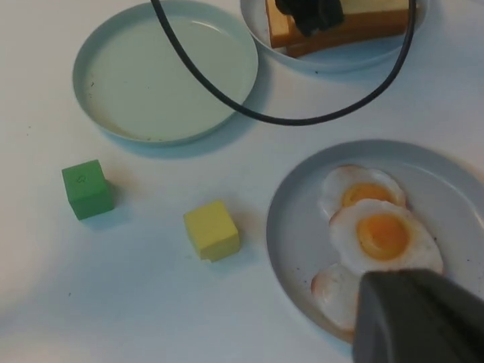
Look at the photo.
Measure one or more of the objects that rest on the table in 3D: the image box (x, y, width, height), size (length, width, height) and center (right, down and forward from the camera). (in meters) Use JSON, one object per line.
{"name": "yellow cube", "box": [184, 201, 56, 61], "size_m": [0.037, 0.036, 0.035], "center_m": [-0.025, 0.045, 0.504]}
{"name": "green cube", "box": [62, 160, 52, 60], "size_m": [0.036, 0.036, 0.035], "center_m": [-0.134, 0.010, 0.527]}

